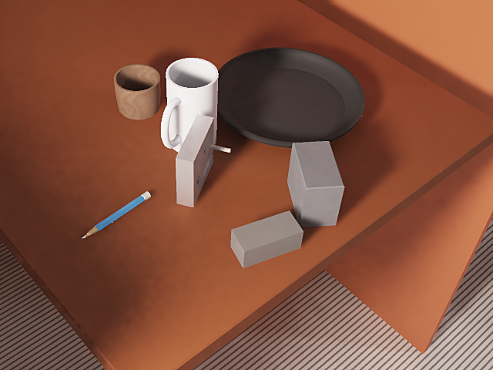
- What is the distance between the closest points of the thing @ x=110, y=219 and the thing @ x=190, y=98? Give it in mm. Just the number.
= 66
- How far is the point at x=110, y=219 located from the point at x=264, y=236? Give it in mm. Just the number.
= 194
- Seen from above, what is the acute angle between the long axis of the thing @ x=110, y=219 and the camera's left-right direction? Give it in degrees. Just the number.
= 47
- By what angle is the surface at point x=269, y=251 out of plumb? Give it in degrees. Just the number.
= 0
